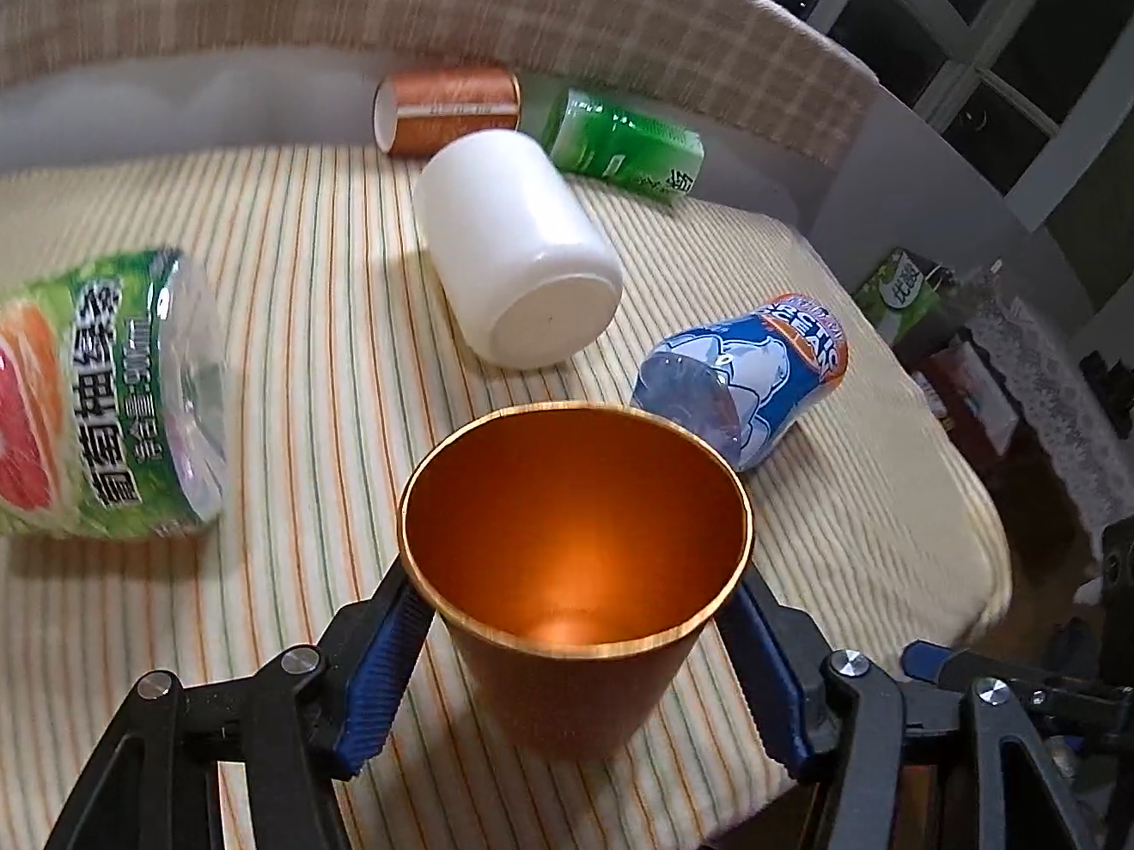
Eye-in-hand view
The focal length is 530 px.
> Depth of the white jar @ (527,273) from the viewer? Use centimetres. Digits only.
18.4
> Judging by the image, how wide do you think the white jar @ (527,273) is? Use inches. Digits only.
2.6
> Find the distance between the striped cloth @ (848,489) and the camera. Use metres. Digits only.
0.281
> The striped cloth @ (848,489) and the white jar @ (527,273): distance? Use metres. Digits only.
0.224
